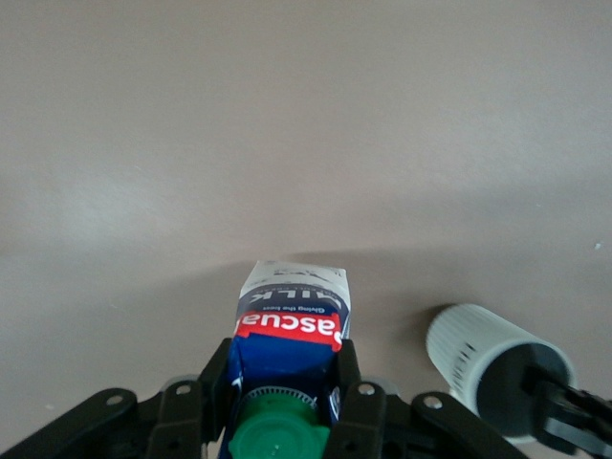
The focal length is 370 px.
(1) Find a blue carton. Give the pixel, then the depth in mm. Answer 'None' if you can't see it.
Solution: (x=292, y=326), 148mm
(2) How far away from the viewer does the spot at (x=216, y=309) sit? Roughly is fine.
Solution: 368mm.
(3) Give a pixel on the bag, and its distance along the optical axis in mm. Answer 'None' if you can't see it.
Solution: None
